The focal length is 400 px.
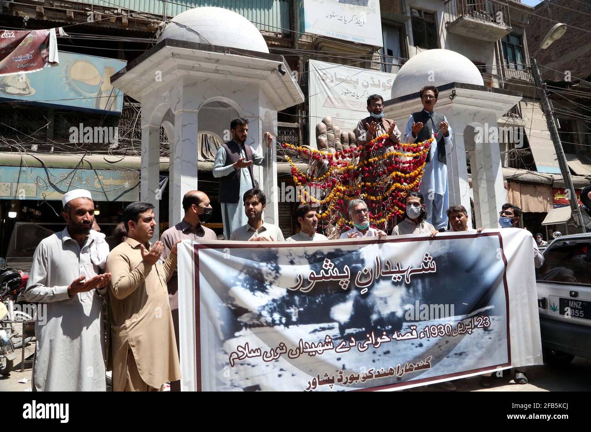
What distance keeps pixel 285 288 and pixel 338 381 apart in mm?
884

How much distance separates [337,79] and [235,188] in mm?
10299

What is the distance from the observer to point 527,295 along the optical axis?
163 inches

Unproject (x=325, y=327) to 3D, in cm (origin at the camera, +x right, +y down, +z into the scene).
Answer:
(25, 94, 336)

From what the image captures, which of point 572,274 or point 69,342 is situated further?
point 572,274

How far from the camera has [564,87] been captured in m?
19.7

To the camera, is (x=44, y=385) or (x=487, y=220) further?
(x=487, y=220)

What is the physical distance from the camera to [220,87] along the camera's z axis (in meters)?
5.91

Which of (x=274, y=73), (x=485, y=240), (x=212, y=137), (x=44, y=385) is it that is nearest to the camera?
(x=44, y=385)

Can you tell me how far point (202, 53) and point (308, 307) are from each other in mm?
3898

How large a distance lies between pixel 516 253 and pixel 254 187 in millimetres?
3176

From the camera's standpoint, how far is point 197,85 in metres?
5.80

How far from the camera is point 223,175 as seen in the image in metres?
4.97

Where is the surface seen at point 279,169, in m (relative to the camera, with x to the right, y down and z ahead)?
(-0.49, -1.47, 12.59)

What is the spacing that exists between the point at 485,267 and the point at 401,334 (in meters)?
1.20

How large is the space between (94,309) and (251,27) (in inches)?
205

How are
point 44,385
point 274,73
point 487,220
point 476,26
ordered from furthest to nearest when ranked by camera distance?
point 476,26 → point 487,220 → point 274,73 → point 44,385

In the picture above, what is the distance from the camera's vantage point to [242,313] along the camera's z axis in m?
3.18

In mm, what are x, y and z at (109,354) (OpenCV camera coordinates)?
(-1367, 1022, 2943)

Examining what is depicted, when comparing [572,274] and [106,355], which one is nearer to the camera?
[106,355]

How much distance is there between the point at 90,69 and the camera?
37.8ft

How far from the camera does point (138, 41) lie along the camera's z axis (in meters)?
12.2
